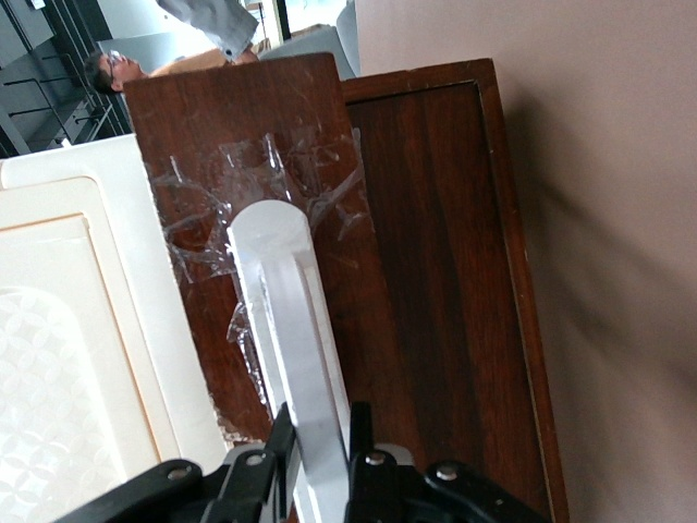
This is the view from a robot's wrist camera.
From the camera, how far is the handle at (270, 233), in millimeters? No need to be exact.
approx. 147 millimeters
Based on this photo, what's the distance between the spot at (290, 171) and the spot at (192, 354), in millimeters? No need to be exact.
approx. 142 millimeters
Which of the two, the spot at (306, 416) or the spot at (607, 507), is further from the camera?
the spot at (607, 507)
